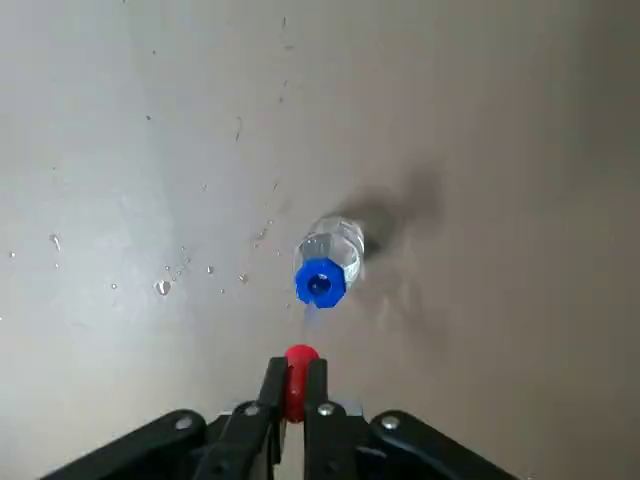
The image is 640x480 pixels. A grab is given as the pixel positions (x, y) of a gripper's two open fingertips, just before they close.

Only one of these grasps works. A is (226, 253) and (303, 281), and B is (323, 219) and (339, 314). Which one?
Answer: B

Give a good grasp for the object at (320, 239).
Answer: [[285, 253], [369, 275]]

